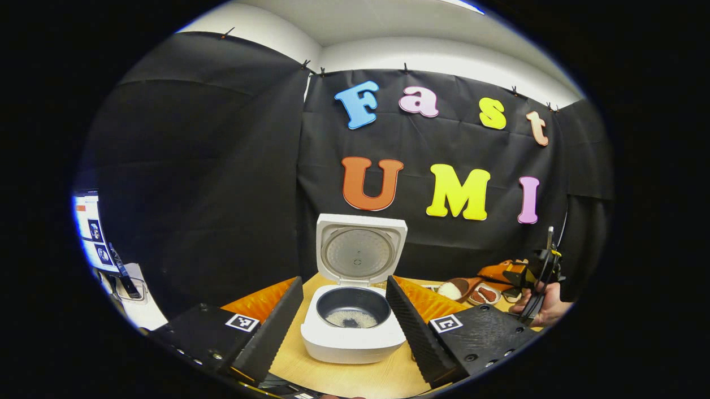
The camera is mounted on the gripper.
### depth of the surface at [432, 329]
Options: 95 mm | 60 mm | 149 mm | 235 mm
60 mm

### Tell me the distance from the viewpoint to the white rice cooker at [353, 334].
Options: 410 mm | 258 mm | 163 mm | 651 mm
258 mm

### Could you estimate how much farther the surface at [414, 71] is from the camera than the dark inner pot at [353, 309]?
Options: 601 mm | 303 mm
303 mm

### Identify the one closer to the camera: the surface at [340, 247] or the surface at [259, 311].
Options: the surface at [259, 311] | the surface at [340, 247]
the surface at [259, 311]

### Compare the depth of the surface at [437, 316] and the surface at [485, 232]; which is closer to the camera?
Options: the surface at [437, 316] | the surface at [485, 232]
the surface at [437, 316]

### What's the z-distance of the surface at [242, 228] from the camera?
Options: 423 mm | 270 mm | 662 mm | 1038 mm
662 mm

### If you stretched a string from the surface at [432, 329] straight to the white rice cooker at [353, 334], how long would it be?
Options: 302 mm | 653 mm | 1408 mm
302 mm

